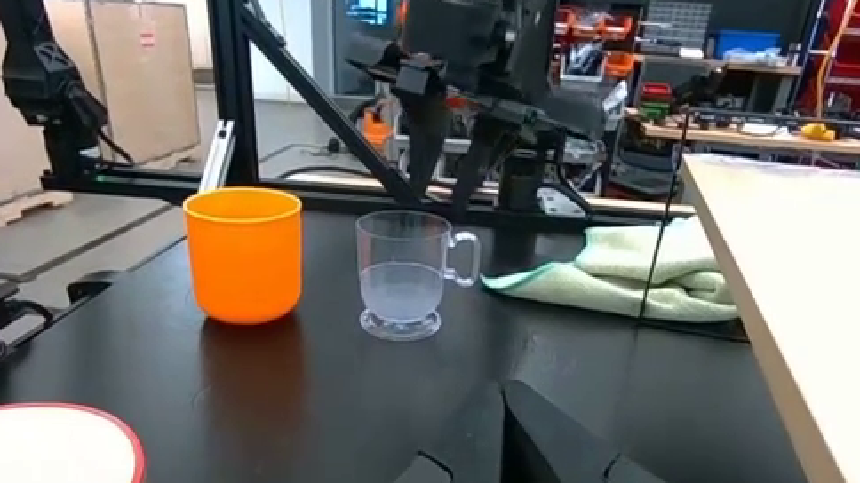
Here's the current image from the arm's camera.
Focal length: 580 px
In this wrist-cam shot, is the orange handled mug on the left or the right side of the fingers? -> left
Give me the fingertip distance to the light green cloth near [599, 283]. Measure in meters. Round it. -> approx. 0.43 m
Along the approach vector, what's the offset from the TCP to the orange handled mug in meters? Round it. -> approx. 0.31 m
